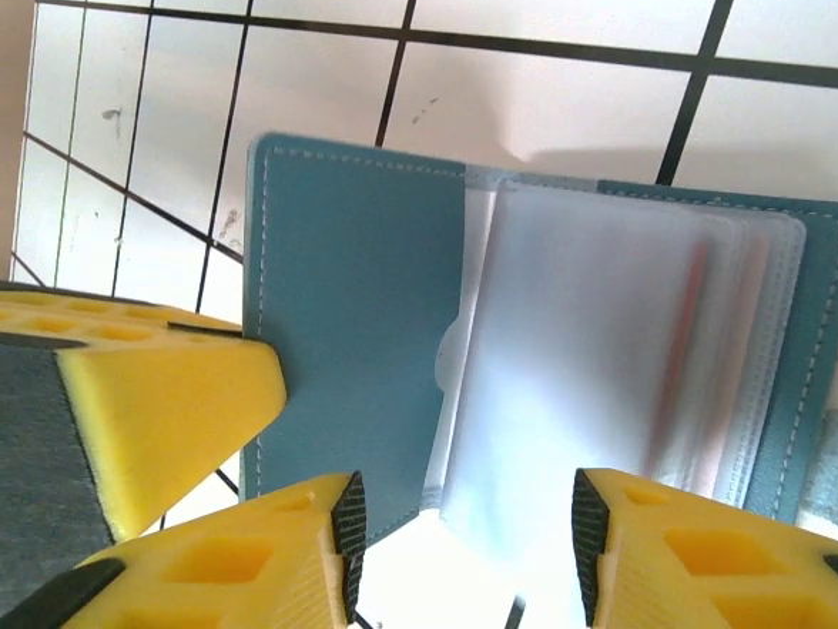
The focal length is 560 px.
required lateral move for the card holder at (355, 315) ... left
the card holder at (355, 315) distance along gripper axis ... 4.8 cm
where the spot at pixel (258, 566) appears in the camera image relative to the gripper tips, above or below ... below
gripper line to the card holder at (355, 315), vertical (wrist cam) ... up: 0.9 cm
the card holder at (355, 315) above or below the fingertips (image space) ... above
